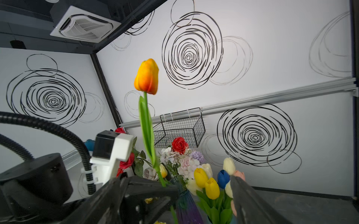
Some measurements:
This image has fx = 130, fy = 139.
If you want to line up with the yellow-orange tulip at column 146, row 76, is it a left or a right move? left
The yellow-orange tulip at column 146, row 76: still ahead of the fingertips after they advance 6 centimeters in the direction they face? Write 1 for yes and 0 for no. 1
Need the vertical delta between the gripper's pointing axis and the yellow-orange tulip at column 146, row 76 in end-effector coordinates. Measure in centimetres. 5.4 up
